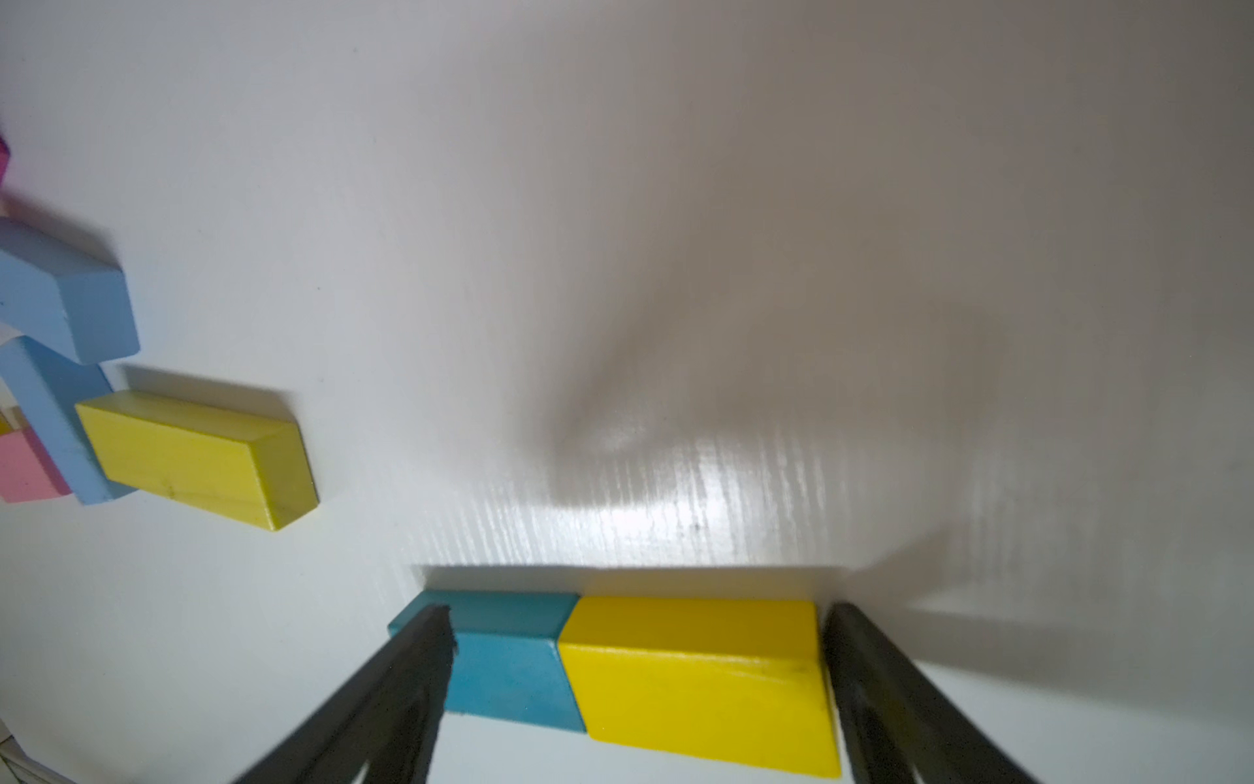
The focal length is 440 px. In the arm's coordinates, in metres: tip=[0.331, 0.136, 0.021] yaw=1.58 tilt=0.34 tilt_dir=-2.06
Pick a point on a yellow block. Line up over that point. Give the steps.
Yellow block: pixel (697, 686)
Where the gripper would land: (642, 613)
Offset right in the image ~ 0.014 m
Offset up in the image ~ -0.009 m
Image right, in the arm's axes = (cos(yaw), sin(yaw)) = (cos(1.58), sin(1.58)) = (-0.009, 1.000)
Image up, in the arm's axes = (-sin(yaw), cos(yaw)) = (-1.000, -0.009)
Move = offset right * image right + offset up * image up = 0.014 * (-0.009, 1.000) + (-0.009) * (-1.000, -0.009) = (0.009, 0.014) m
Target = tip + move = (0.331, 0.136) + (0.009, 0.014) = (0.340, 0.150) m
Length of the move = sqrt(0.009**2 + 0.014**2) = 0.017 m
Lined up already (within 0.02 m)? 0.017 < 0.02, so yes
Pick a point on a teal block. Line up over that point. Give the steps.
Teal block: pixel (509, 671)
Where the gripper would land: (642, 613)
Offset right in the image ~ -0.034 m
Offset up in the image ~ -0.023 m
Image right, in the arm's axes = (cos(yaw), sin(yaw)) = (cos(1.58), sin(1.58)) = (-0.009, 1.000)
Image up, in the arm's axes = (-sin(yaw), cos(yaw)) = (-1.000, -0.009)
Move = offset right * image right + offset up * image up = -0.034 * (-0.009, 1.000) + (-0.023) * (-1.000, -0.009) = (0.023, -0.034) m
Target = tip + move = (0.331, 0.136) + (0.023, -0.034) = (0.354, 0.102) m
Length of the move = sqrt(0.023**2 + (-0.034)**2) = 0.041 m
Lined up already (within 0.02 m)? 0.041 >= 0.02, so no
